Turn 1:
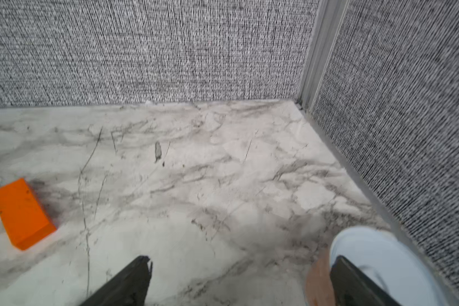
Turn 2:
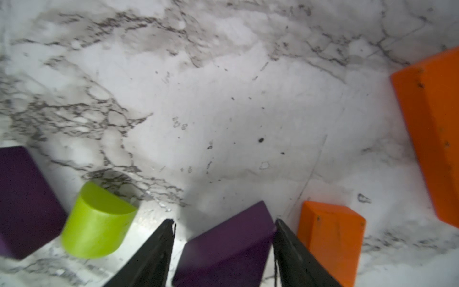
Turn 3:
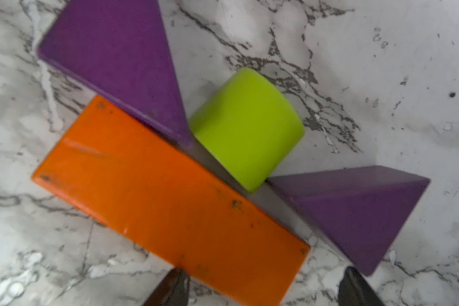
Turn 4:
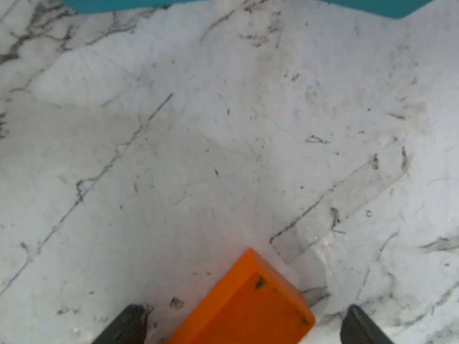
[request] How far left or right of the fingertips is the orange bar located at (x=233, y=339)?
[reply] Looks like 5 mm left.
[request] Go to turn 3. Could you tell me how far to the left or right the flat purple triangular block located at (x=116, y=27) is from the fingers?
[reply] I'd say 38 mm left.
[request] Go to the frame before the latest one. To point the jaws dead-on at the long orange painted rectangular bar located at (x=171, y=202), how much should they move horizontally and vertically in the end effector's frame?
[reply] The move is 30 mm left and 27 mm up.
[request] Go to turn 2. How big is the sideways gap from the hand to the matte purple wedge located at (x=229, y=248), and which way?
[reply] Just about 2 mm right.
